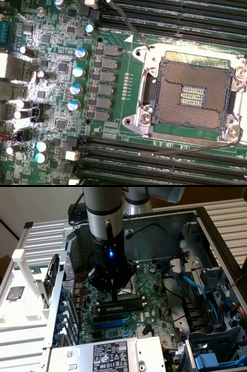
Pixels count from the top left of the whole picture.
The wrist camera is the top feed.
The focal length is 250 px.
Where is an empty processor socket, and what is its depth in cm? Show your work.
Pixel: (192, 95)
Opposite edges: (157, 91), (229, 100)
Span in the image = sqrt((229 - 157)**2 + (100 - 91)**2) = 73 px
Real span ~ 5.8 cm
Distance = focal length * real span / span in the image = 250 * 5.8 / 73 = 19.9 cm
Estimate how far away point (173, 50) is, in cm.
20.0
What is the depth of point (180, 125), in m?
0.202
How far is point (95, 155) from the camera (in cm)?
20.0
